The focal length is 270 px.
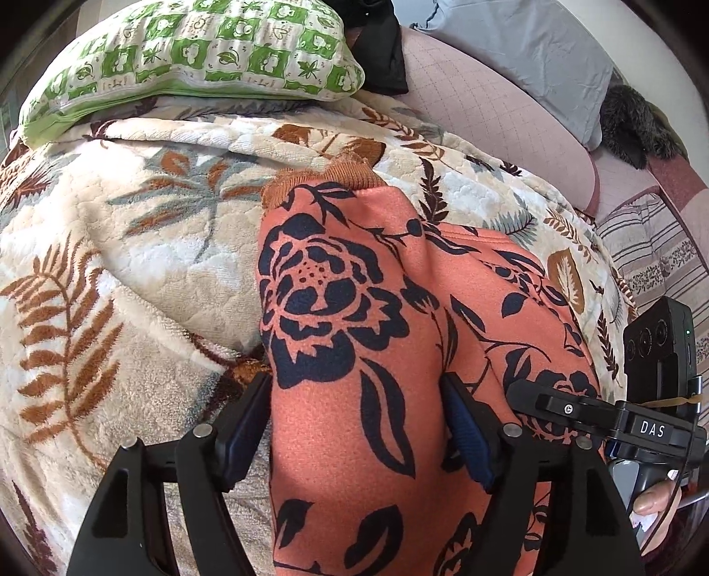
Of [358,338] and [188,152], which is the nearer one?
[358,338]

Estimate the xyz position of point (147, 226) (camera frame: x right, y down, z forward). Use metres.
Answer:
(-0.149, -0.057, 0.149)

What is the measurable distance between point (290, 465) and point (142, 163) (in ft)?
0.881

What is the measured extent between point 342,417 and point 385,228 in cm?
9.9

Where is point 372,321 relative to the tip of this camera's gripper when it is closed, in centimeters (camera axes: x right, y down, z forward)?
(0.6, -2.9, -3.9)

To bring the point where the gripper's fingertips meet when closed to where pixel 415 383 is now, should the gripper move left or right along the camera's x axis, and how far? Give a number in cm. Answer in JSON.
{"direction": "right", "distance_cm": 2.1}

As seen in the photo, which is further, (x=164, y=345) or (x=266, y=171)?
(x=266, y=171)

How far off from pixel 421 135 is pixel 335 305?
0.428 metres

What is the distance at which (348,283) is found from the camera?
0.098 meters

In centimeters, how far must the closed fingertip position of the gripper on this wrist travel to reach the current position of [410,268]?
6.1

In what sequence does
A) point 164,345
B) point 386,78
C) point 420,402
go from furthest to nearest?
1. point 386,78
2. point 164,345
3. point 420,402

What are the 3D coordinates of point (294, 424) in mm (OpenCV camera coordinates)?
(-18, 37, 76)

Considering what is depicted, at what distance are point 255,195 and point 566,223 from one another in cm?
60.9

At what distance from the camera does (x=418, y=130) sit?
0.382 meters

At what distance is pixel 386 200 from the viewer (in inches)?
5.65

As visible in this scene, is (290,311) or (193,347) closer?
(290,311)

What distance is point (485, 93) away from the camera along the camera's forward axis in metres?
0.353

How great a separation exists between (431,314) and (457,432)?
48 mm

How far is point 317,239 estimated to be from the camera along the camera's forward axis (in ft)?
0.357

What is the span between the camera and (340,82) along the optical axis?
0.800 ft

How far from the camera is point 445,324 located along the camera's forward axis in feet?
0.381

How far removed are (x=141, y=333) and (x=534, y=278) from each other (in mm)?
273

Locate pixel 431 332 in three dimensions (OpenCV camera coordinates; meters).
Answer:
(0.030, 0.011, 0.102)

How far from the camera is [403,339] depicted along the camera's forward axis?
0.302 ft

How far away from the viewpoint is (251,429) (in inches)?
3.15

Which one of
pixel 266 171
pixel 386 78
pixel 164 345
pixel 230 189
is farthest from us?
pixel 386 78

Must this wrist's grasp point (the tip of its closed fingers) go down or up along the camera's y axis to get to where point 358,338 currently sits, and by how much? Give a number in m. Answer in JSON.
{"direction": "up", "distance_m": 0.024}
